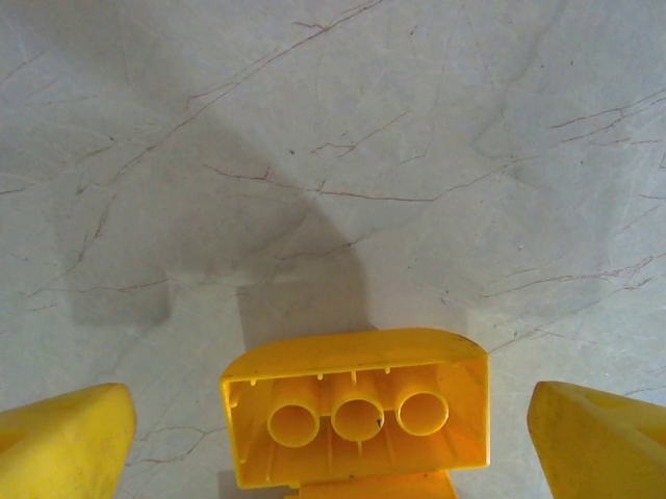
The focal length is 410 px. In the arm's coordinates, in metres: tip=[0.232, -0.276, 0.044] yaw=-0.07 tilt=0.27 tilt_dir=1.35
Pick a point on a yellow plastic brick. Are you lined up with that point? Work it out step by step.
Yellow plastic brick: at (389, 404)
Going straight down, the gripper lands at: (328, 387)
Error right in the image ≈ 0.015 m
Error up in the image ≈ -0.005 m
Image right, in the arm's axes = (cos(yaw), sin(yaw)) = (cos(-0.07), sin(-0.07)) = (0.998, -0.070)
Image up, in the arm's axes = (-sin(yaw), cos(yaw)) = (0.070, 0.998)
Move = error right × image right + error up × image up = 0.015 × (0.998, -0.070) + (-0.005) × (0.070, 0.998) = (0.015, -0.006) m
Goal = tip + move = (0.232, -0.276) + (0.015, -0.006) = (0.247, -0.282) m
Length of the move = √(0.015² + (-0.006)²) = 0.016 m
Lined up (within 0.02 m)? 0.016 < 0.02, so yes
